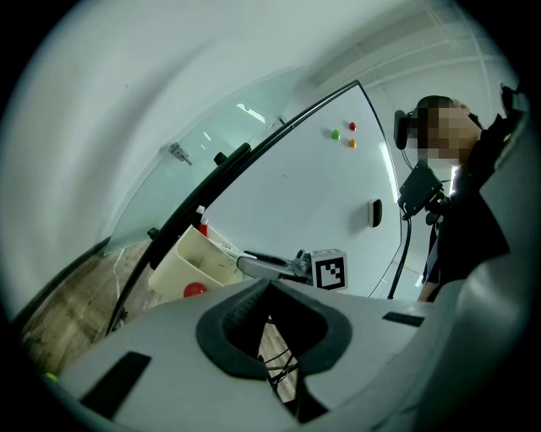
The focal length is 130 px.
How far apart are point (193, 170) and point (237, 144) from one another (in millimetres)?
568

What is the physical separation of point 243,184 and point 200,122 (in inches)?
32.01

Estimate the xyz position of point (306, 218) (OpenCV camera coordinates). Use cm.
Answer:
(9.1, 1.0, 31.7)

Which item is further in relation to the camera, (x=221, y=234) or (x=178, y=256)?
(x=221, y=234)

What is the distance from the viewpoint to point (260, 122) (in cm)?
124.2

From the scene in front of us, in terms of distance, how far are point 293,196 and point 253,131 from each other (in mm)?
1343

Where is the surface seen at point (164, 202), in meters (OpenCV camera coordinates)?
(-0.899, -0.109, 0.894)

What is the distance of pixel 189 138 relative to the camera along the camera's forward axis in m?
0.696

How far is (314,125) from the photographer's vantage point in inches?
10.76

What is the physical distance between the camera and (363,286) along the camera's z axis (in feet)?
1.877

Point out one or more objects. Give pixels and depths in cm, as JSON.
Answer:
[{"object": "whiteboard", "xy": [321, 195], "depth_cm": 32.1}, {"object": "holder", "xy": [198, 261], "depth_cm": 19.1}, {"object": "black eraser", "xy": [375, 213], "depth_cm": 40.2}]

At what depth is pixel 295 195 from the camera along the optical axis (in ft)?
0.959

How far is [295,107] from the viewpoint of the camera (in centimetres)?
151.6

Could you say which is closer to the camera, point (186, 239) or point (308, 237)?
point (186, 239)

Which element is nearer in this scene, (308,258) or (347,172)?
(308,258)

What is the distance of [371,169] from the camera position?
0.390 metres

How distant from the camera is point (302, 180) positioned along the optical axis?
291 mm

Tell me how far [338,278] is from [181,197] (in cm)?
137.6
